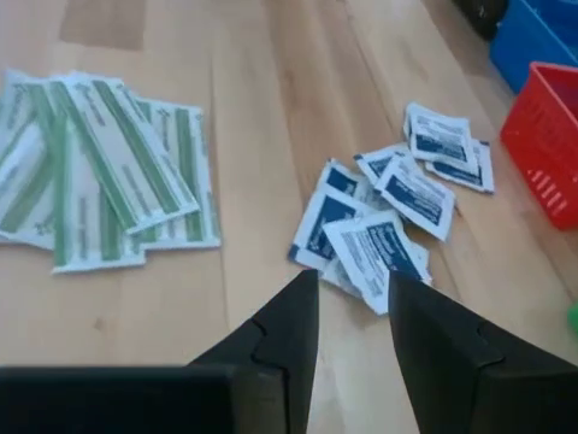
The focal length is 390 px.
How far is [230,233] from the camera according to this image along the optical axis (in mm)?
196

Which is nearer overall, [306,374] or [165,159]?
[306,374]

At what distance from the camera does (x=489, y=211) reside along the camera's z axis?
0.247 metres

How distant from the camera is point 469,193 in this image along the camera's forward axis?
0.252m

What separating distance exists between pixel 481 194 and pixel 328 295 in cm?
13.9

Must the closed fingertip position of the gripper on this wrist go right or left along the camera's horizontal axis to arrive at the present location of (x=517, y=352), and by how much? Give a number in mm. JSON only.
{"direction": "right", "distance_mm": 18}

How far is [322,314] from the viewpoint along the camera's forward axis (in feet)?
0.597

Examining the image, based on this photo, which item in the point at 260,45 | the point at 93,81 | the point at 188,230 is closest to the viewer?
the point at 188,230

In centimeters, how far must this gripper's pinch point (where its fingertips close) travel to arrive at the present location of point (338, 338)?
7.8

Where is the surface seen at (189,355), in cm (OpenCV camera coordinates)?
(-4.0, 5.5, 16.0)

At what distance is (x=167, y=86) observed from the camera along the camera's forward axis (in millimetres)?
244

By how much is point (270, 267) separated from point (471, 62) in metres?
0.296

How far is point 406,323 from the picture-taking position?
8.7 centimetres

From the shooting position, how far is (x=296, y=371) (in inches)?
2.67

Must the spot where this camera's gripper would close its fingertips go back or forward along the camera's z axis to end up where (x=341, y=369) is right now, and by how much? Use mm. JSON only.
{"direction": "forward", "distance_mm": 61}

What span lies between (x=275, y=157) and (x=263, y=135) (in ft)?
0.059

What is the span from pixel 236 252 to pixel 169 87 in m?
0.119

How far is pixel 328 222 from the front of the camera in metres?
0.209

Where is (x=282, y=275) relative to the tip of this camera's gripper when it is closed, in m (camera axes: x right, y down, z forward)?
(-0.021, 0.009, 0.080)

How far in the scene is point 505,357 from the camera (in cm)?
5.8

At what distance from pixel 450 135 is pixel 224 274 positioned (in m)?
0.196

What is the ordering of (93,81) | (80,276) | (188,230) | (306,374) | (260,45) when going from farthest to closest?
(260,45)
(93,81)
(188,230)
(80,276)
(306,374)

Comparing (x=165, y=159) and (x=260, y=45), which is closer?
(x=165, y=159)

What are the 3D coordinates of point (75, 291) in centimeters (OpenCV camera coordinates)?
(-8.7, 3.0, 16.5)

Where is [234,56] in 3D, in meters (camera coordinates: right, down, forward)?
(-0.038, -0.112, 0.275)

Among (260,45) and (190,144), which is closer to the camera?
(190,144)

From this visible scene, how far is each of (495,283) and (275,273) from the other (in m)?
0.128
